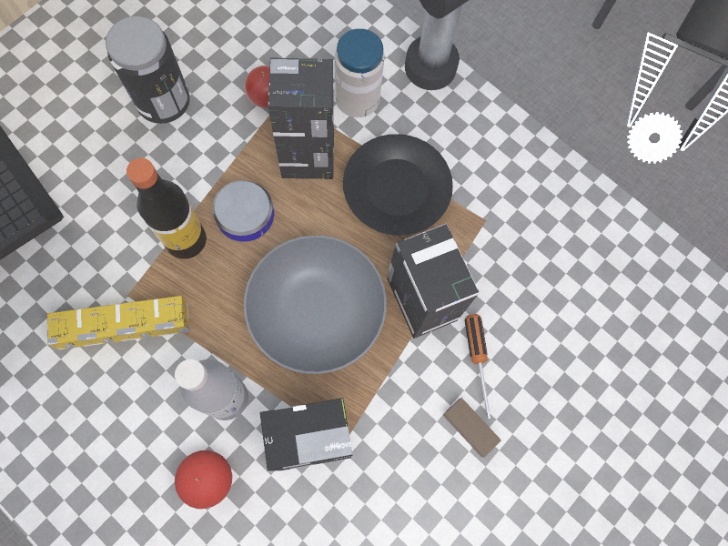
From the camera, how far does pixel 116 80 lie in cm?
103.3

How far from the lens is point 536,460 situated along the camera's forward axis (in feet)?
2.931

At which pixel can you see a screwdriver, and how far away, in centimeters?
(478, 348), 91.0 centimeters

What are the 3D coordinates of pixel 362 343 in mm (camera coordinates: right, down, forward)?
(-2, 95, 900)

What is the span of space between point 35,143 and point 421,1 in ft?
1.981

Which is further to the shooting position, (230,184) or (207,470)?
(230,184)

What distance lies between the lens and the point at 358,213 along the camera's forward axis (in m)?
0.968

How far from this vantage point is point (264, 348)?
879 millimetres

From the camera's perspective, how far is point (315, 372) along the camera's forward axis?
86.9 centimetres

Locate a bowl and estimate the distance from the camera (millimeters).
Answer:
[315, 304], 939 millimeters

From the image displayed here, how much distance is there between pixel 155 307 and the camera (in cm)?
89.3

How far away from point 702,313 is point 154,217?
2.520ft

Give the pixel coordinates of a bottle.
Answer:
[166,210]

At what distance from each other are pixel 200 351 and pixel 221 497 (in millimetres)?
200

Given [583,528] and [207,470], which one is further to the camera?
[583,528]

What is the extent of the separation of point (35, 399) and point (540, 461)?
26.82 inches

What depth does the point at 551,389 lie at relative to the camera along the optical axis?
92.1 centimetres

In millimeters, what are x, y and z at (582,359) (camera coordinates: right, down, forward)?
(307, 122, 935)

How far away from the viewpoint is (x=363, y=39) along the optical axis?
915 millimetres

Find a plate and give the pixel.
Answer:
(398, 185)
